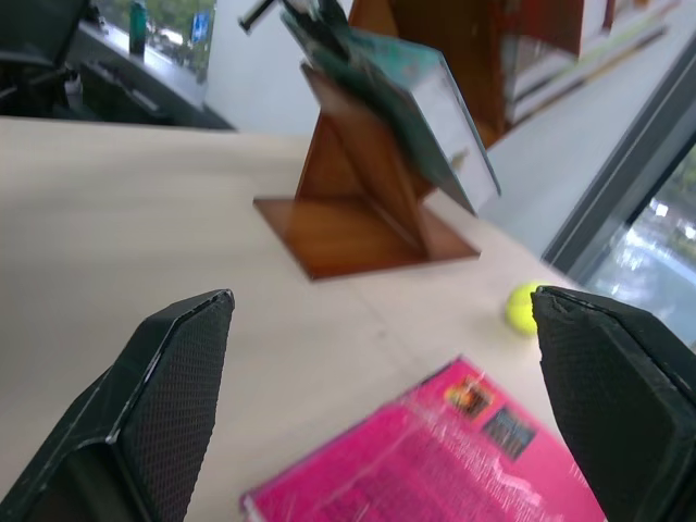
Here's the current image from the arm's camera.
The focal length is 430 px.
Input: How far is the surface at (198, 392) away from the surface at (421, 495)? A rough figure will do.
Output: 25 cm
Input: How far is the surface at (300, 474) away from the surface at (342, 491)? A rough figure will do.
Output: 3 cm
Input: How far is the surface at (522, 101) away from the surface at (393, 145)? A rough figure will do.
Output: 17 cm
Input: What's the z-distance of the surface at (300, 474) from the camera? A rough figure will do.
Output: 27 cm
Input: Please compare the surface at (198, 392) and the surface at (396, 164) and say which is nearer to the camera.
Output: the surface at (198, 392)
